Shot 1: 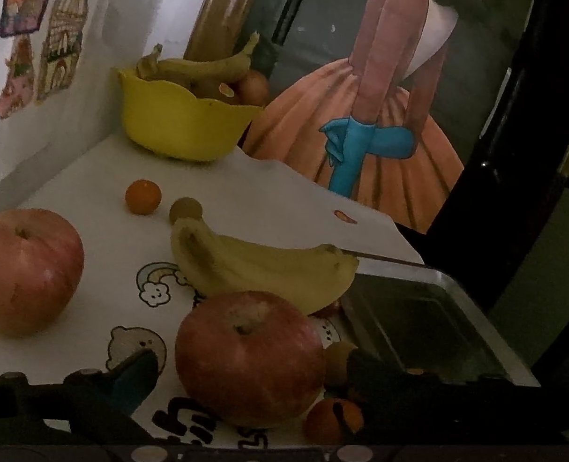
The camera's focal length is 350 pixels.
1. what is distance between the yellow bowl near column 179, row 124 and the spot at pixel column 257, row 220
Around 14.9 centimeters.
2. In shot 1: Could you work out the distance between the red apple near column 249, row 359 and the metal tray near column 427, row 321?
Around 25.1 centimeters.
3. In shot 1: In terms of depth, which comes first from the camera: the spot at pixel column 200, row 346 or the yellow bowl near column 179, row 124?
The spot at pixel column 200, row 346.
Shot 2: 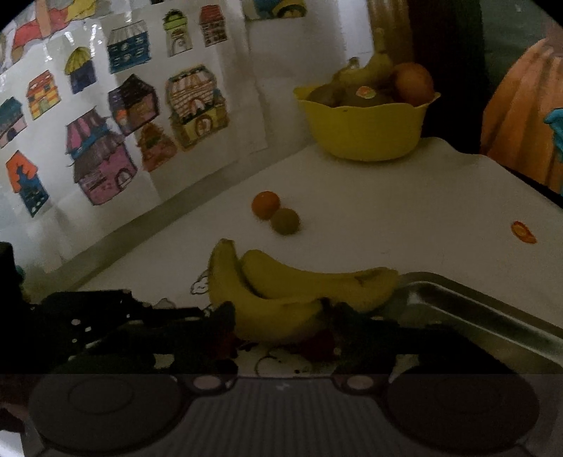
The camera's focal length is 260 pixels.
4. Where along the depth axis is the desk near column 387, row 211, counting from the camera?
Around 27.2 centimeters.
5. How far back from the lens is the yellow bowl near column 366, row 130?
Around 28.6 centimeters.
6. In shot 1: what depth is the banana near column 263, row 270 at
Around 22.6 centimeters.
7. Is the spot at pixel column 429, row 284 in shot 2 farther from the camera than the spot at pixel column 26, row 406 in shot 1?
Yes.
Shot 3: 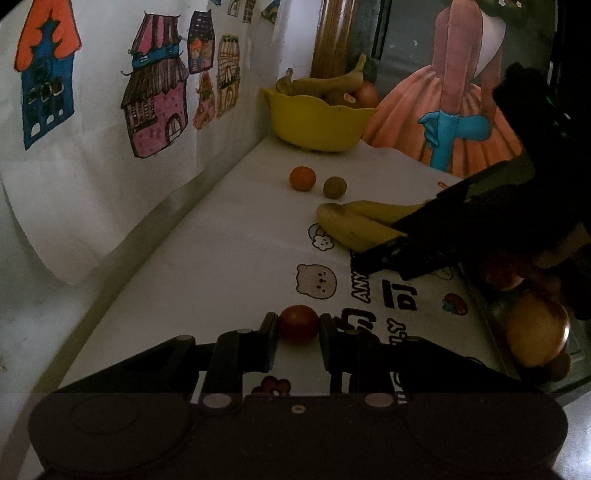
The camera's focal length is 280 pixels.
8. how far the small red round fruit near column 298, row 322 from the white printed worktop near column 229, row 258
Around 9.4 centimeters.
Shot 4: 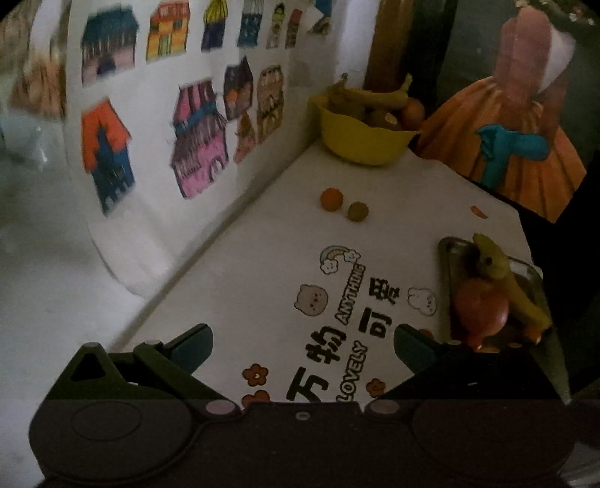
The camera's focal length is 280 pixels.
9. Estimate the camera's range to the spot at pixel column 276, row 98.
Around 33.9 centimeters.
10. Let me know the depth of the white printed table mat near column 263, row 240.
Around 33.8 centimeters.
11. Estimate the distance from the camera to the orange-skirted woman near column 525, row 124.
Around 55.5 centimeters.
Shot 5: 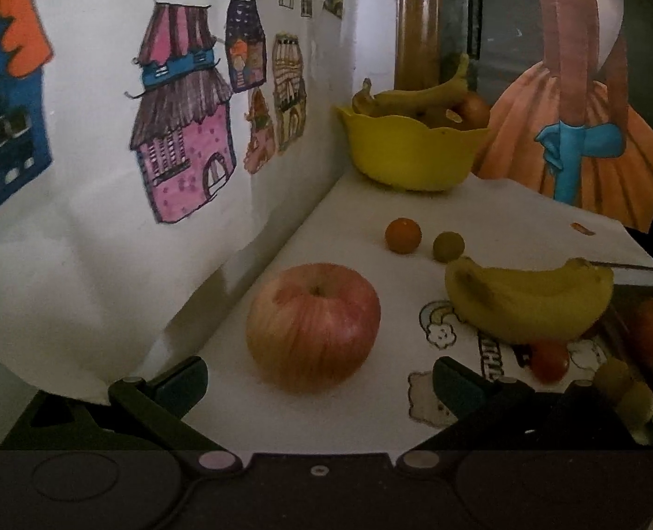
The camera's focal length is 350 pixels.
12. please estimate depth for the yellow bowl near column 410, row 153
Around 38.7 centimeters.
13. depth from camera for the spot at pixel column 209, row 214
Around 18.3 centimeters.
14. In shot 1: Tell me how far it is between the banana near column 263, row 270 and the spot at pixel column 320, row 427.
Around 10.7 centimeters.
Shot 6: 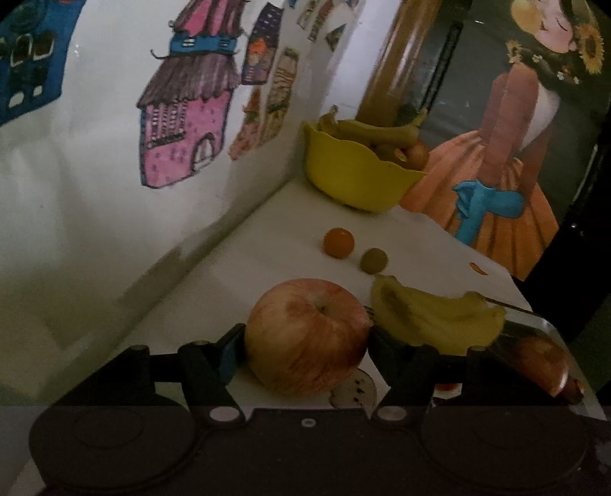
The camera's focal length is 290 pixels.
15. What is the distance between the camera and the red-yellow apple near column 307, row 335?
Around 11.7 centimeters.
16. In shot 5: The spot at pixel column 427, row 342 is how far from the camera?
Around 20.7 centimeters.
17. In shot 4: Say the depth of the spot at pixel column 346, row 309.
Around 28.7 centimeters.
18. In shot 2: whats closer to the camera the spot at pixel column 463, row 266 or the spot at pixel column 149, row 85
The spot at pixel column 463, row 266.
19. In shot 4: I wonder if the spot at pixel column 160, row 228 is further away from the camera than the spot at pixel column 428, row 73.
No.
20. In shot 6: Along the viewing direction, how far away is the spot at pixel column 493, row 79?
Around 54.6 centimeters.
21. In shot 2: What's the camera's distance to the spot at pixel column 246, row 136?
Around 35.6 centimeters.
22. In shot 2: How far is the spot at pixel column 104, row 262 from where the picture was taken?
Around 29.1 centimeters.
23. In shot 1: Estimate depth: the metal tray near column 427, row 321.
Around 32.3 centimeters.
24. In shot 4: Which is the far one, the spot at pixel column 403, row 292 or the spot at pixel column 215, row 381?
The spot at pixel column 403, row 292.
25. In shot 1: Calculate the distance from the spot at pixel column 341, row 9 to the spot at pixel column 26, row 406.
Around 86.9 centimeters.
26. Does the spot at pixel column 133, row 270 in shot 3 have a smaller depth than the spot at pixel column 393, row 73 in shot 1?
Yes.
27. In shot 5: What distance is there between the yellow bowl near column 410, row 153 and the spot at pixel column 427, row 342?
Around 25.6 centimeters.
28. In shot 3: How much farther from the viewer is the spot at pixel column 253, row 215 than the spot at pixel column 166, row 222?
Around 4.6 centimeters.
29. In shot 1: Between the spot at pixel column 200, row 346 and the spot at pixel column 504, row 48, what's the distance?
Around 108.8 centimeters.
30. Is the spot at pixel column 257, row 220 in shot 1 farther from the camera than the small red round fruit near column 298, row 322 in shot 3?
Yes.
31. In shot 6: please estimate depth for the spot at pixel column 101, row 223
Around 9.2 centimeters.
